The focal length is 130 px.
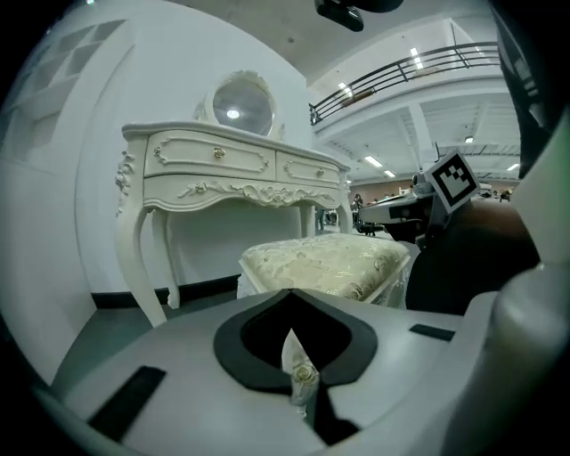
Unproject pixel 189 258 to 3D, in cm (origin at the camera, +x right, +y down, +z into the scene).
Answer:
(-53.8, 17.8, 63.2)

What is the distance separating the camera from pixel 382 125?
2.205 metres

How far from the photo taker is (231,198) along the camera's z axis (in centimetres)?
37.6

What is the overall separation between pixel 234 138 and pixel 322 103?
3.562m

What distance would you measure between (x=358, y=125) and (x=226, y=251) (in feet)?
11.730

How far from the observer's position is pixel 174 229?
57.7 cm

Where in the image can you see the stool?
(325, 263)

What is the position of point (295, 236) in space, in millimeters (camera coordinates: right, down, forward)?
(62, 80, 1051)

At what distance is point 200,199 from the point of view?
12.50 inches

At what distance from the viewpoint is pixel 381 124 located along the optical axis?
7.172 ft

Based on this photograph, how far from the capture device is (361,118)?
7.227 ft

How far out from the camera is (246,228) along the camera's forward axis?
81.9 centimetres

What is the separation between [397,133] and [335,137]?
1589mm

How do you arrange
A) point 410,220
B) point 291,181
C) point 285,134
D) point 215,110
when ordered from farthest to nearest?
point 285,134 → point 215,110 → point 291,181 → point 410,220

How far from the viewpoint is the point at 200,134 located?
294 mm

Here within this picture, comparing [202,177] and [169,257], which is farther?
[169,257]

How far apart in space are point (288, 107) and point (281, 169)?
898 millimetres

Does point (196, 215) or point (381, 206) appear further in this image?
point (196, 215)
